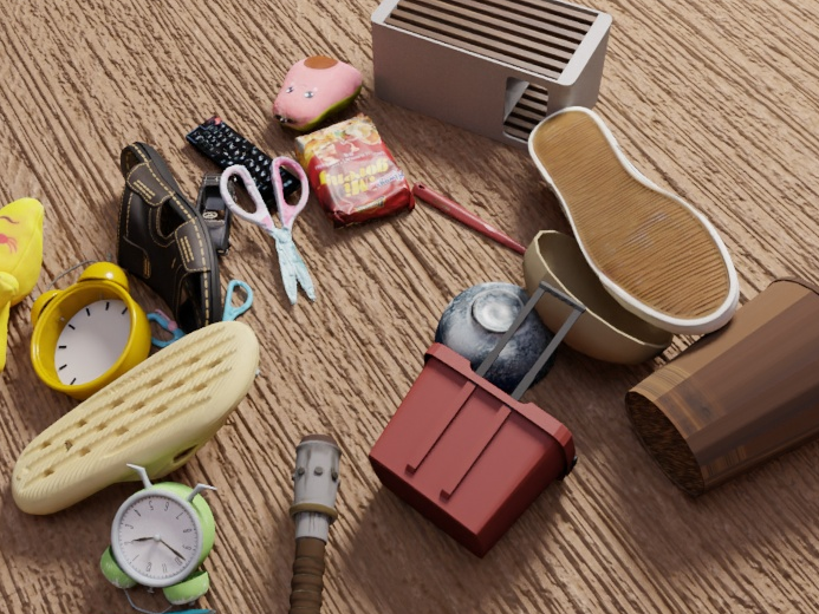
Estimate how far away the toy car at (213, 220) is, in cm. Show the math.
Opposite edges: (203, 176), (227, 251)
True size across the line of sight: about 8.2 cm
Size in pixels = sqrt((227 - 203)^2 + (251 - 176)^2) = 79 px
Focal length: about 1080 px
Distance = focal length * true size / size in pixels = 1080 * 8.2 / 79 = 112.1 cm
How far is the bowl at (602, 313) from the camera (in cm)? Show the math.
Opposite edges: (531, 240), (653, 358)
True size across the line of sight: about 15.4 cm
Size in pixels = sqrt((653 - 531)^2 + (358 - 240)^2) = 170 px
Distance = focal length * true size / size in pixels = 1080 * 15.4 / 170 = 97.8 cm
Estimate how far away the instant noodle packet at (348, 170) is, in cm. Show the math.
Opposite edges: (332, 124), (375, 218)
True size across the line of sight: about 11.0 cm
Size in pixels = sqrt((375 - 332)^2 + (218 - 124)^2) = 103 px
Distance = focal length * true size / size in pixels = 1080 * 11.0 / 103 = 115.3 cm
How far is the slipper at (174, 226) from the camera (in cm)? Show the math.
Opposite edges: (120, 160), (221, 320)
True size across the line of sight: about 18.8 cm
Size in pixels = sqrt((221 - 120)^2 + (320 - 160)^2) = 189 px
Distance = focal length * true size / size in pixels = 1080 * 18.8 / 189 = 107.4 cm
